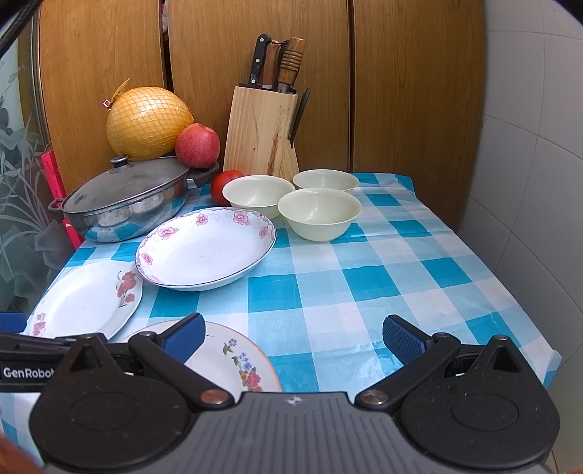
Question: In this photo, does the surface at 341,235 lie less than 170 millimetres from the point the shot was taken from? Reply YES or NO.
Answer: NO

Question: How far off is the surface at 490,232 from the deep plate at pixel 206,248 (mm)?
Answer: 687

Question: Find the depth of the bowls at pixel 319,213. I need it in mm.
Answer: 412

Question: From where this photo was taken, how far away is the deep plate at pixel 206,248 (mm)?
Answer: 358

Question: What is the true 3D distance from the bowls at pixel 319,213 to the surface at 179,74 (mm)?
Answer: 407

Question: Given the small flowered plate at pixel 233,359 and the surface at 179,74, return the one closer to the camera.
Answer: small flowered plate at pixel 233,359

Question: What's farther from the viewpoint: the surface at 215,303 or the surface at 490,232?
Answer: surface at 490,232

